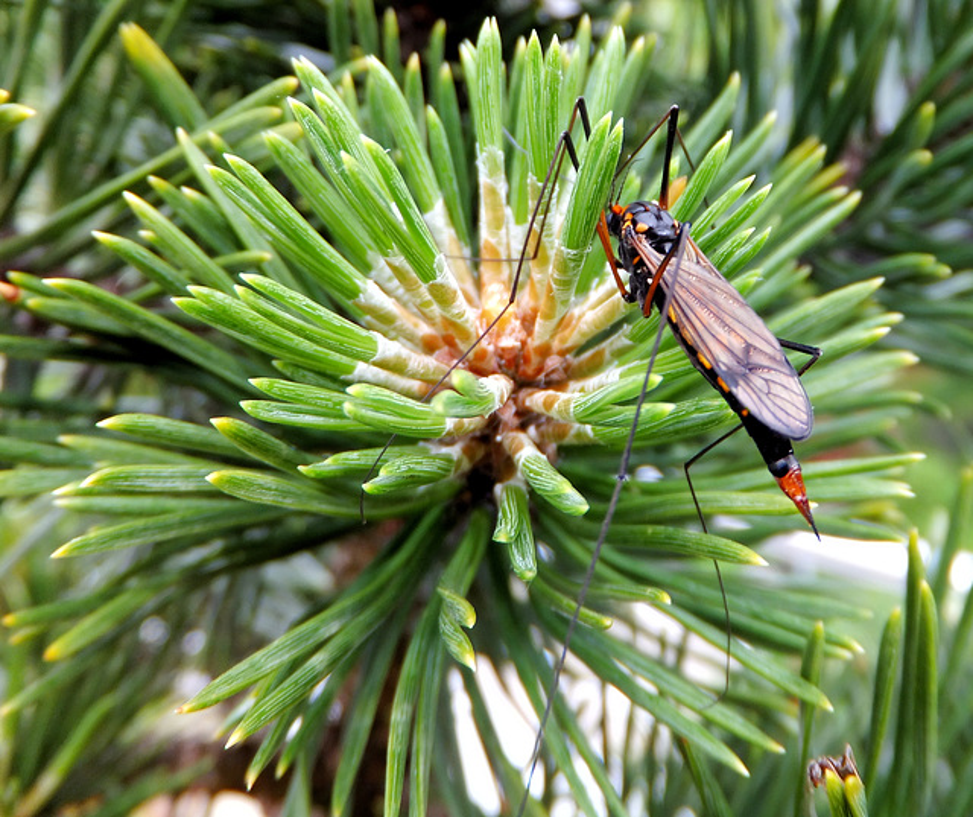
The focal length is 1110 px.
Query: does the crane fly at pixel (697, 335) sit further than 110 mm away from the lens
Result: No
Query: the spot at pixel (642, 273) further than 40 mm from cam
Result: Yes
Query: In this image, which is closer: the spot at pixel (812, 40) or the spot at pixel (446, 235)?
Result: I'd say the spot at pixel (446, 235).
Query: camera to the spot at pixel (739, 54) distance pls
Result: The spot at pixel (739, 54) sits about 89 mm away.
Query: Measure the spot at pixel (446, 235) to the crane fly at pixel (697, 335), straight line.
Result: About 17 mm.
